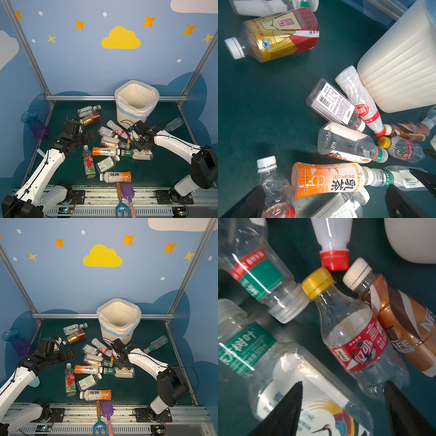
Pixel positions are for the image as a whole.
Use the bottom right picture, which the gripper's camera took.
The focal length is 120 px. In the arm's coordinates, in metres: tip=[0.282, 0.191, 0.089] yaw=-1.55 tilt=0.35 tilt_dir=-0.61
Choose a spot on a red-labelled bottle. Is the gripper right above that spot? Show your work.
Red-labelled bottle: at (358, 350)
Spot straight below the gripper: (327, 347)
Gap right in the picture ≈ 0.021 m
Gap up in the picture ≈ 0.021 m, ignoring height (the point only appears below the landing spot because of the viewpoint)
Picture right, in the arm's axes = (cos(yaw), sin(yaw)) = (cos(-1.55), sin(-1.55)) = (0.021, -1.000)
Picture up, in the arm's axes = (-sin(yaw), cos(yaw)) = (1.000, 0.021)
Move = gap right × picture right + gap up × picture up = 0.021 × (0.021, -1.000) + 0.021 × (1.000, 0.021) = (0.021, -0.021) m
Target = tip + move = (0.282, 0.191) + (0.021, -0.021) = (0.303, 0.170) m
Length of the move = √(0.021² + (-0.021)²) = 0.030 m
Lined up (within 0.02 m)? 0.030 ≥ 0.02, so no
